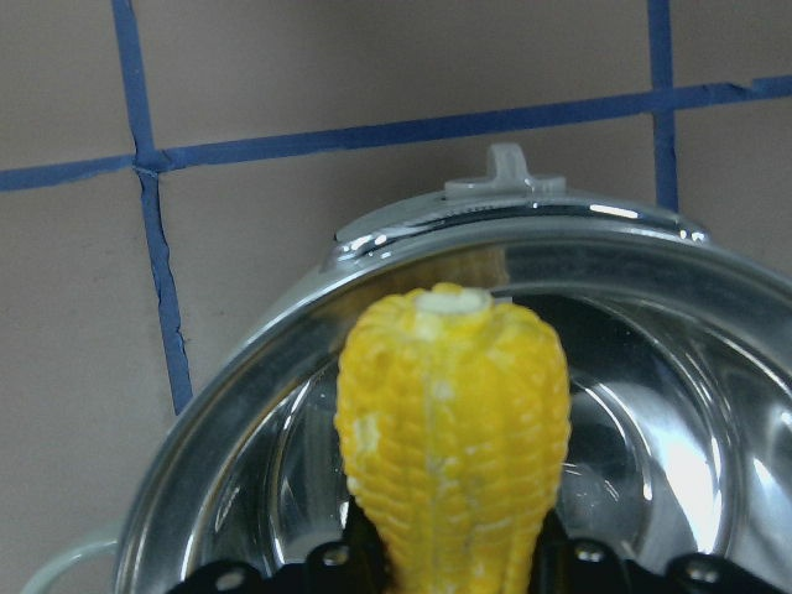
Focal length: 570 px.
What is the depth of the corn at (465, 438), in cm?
12.8
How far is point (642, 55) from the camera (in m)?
0.259
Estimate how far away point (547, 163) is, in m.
0.265
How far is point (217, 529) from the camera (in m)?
0.167
